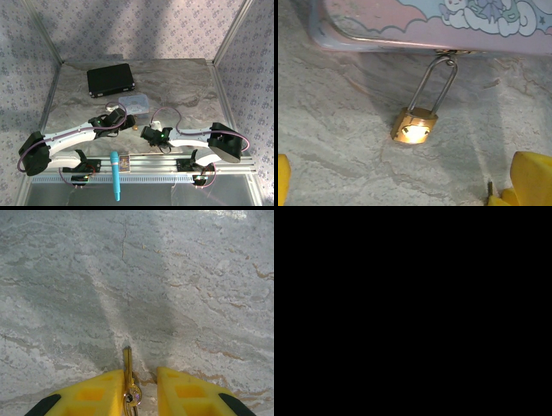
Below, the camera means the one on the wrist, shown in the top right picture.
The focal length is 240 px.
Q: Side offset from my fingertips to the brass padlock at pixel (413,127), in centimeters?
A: 1.1 cm to the right
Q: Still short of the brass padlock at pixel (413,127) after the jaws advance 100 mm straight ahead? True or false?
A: false
